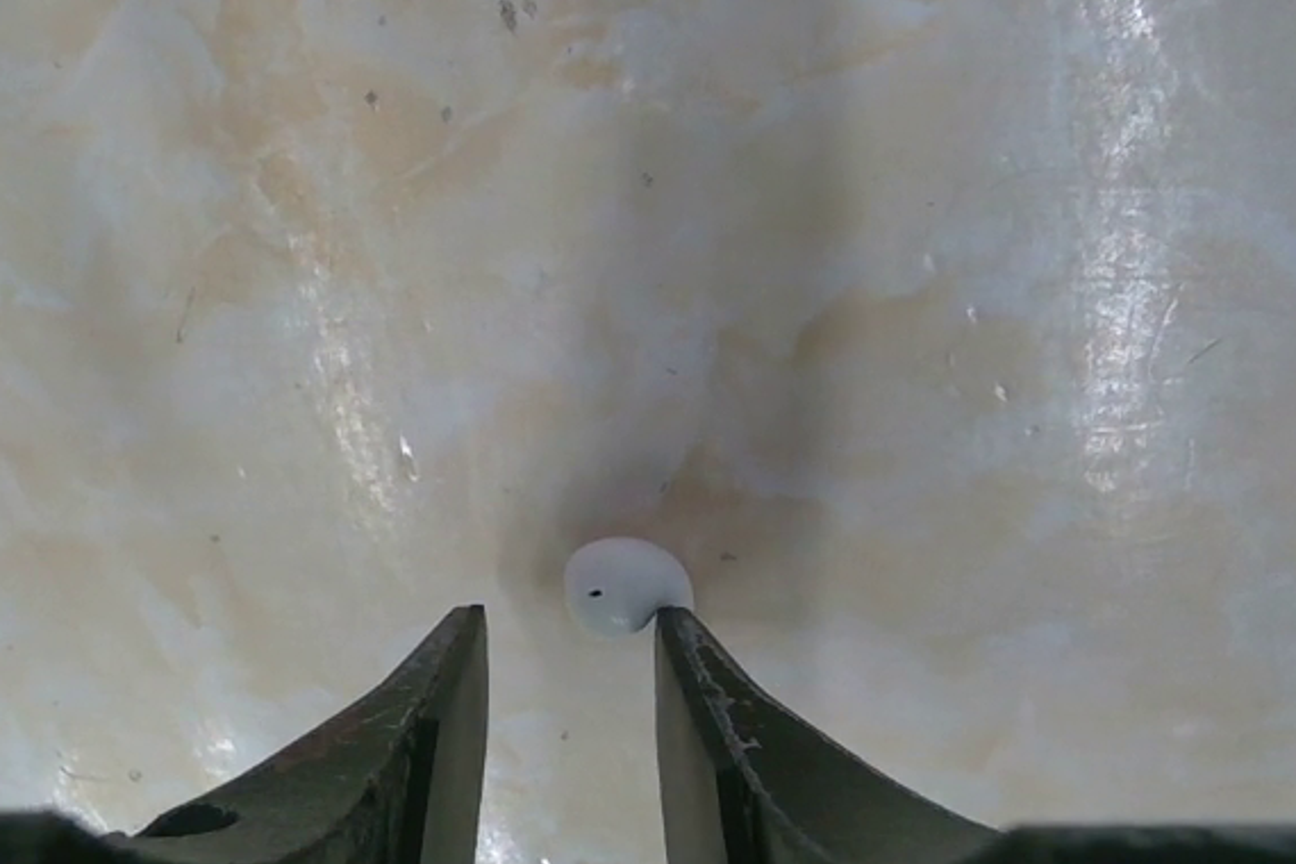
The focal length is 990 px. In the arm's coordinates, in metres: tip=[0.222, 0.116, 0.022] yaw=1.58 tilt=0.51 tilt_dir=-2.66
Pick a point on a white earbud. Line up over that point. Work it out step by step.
White earbud: at (628, 580)
Spot straight below the gripper: (587, 595)
Gap right in the image ~ 0.007 m
Gap up in the image ~ 0.003 m
Image right, in the arm's axes = (cos(yaw), sin(yaw)) = (cos(1.58), sin(1.58)) = (-0.009, 1.000)
Image up, in the arm's axes = (-sin(yaw), cos(yaw)) = (-1.000, -0.009)
Move = gap right * image right + gap up * image up = 0.007 * (-0.009, 1.000) + 0.003 * (-1.000, -0.009) = (-0.003, 0.007) m
Goal = tip + move = (0.222, 0.116) + (-0.003, 0.007) = (0.219, 0.123) m
Distance to move = sqrt((-0.003)**2 + 0.007**2) = 0.008 m
Lined up before the move (within 0.02 m)? 0.008 < 0.02, so yes
